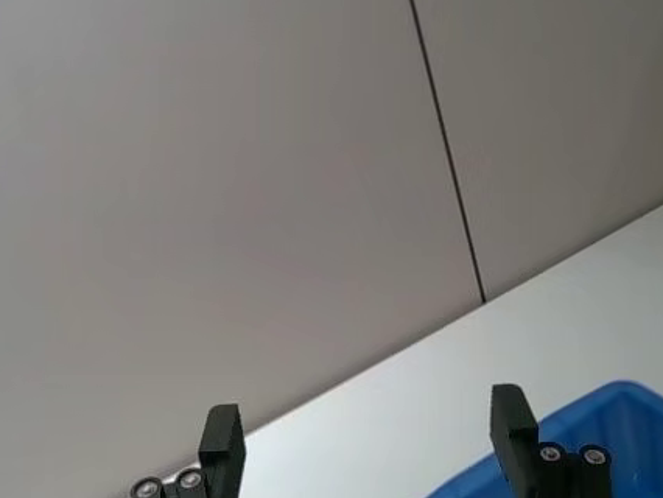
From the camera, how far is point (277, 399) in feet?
1.792

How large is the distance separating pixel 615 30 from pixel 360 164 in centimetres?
30.7

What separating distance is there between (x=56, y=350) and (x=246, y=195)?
180 mm

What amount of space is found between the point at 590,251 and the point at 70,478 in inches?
20.68

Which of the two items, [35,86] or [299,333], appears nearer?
[35,86]

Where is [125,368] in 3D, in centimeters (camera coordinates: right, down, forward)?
(-15.9, 9.1, 48.2)

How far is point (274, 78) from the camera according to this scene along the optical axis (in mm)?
471

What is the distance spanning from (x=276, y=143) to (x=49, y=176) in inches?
6.57

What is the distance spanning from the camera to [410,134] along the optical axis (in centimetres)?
53.3

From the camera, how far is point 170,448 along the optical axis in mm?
515

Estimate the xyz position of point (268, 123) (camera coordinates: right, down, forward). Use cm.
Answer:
(-4.9, -9.9, 47.9)

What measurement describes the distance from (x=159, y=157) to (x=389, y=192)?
200 millimetres

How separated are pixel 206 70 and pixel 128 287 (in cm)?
17.2

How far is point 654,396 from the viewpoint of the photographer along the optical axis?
344mm

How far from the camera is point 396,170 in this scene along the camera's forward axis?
53.7 centimetres

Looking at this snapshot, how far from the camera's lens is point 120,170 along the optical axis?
0.443 metres

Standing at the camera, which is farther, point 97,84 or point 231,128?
point 231,128

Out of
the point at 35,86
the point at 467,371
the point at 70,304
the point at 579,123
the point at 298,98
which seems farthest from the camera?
the point at 579,123

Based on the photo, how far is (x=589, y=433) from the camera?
351 mm

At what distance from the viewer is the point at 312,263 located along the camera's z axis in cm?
52.7

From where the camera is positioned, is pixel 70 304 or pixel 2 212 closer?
pixel 2 212

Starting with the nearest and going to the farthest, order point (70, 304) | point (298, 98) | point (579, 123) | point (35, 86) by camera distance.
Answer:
point (35, 86) < point (70, 304) < point (298, 98) < point (579, 123)

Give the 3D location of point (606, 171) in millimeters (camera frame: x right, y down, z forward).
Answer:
(292, -82, 640)
